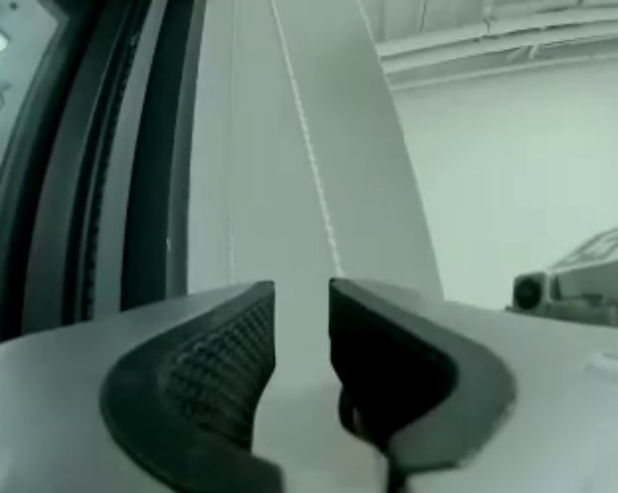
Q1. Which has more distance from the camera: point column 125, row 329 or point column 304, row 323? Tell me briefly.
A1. It would be point column 304, row 323.

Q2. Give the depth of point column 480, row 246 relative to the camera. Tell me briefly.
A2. 179.3 cm from the camera.

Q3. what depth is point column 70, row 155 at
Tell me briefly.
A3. Its depth is about 23.0 cm.

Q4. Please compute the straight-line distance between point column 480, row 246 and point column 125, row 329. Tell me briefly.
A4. About 204.6 cm apart.

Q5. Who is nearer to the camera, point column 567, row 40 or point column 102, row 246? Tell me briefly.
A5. That would be point column 102, row 246.

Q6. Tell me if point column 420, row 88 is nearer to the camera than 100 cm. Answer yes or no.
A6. No

